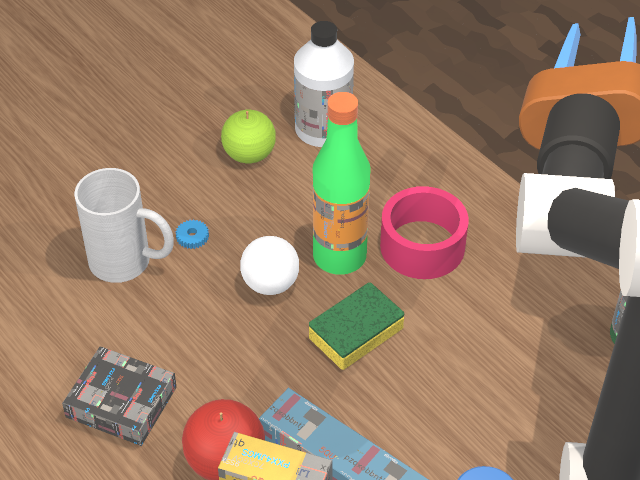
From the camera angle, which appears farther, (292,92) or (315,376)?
(292,92)

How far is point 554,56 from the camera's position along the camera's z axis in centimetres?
291.1

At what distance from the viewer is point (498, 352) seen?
1.394 m

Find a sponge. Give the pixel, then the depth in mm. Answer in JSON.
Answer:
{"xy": [356, 325], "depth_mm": 1382}

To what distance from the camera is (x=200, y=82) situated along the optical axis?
1.668 m

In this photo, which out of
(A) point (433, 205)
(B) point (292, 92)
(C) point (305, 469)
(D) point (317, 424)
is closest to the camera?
(C) point (305, 469)

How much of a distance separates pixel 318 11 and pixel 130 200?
165.0cm

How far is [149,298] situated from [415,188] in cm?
31.9

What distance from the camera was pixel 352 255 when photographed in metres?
1.443

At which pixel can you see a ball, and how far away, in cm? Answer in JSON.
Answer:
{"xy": [269, 265], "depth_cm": 139.8}

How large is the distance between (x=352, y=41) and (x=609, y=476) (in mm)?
1980

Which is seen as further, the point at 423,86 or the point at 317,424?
the point at 423,86

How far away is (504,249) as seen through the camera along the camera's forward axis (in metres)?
1.488

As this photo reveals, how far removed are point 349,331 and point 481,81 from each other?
62.01 inches

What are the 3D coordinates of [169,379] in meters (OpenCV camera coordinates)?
(-0.152, 0.141, 1.338)

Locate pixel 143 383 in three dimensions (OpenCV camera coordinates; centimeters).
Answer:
(-17.8, 14.4, 133.5)

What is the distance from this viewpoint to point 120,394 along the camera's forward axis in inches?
52.22

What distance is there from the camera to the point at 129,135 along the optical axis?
160.6 cm

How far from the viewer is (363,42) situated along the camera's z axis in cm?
294.0
